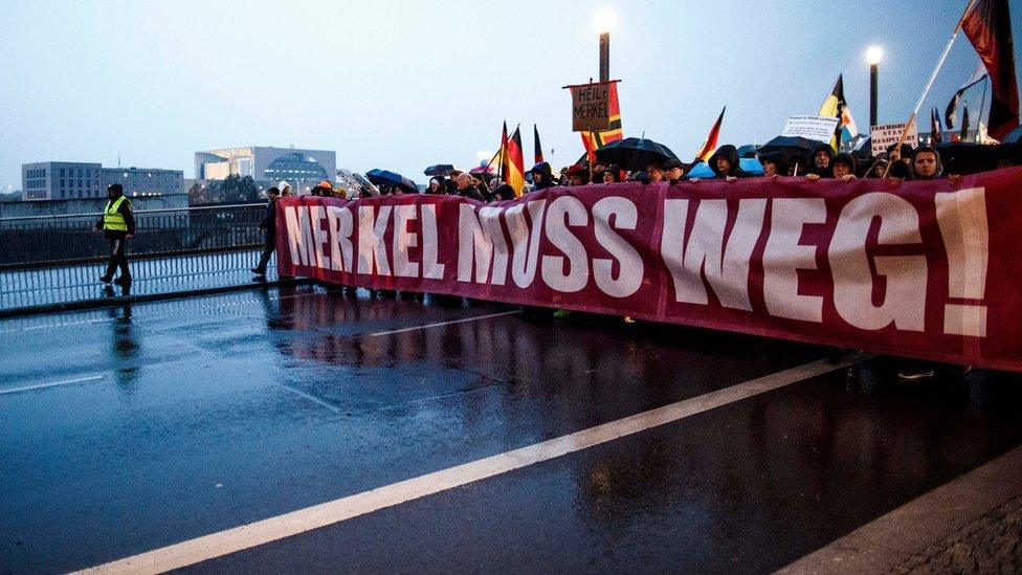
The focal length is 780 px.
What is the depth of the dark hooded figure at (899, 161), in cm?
837.5
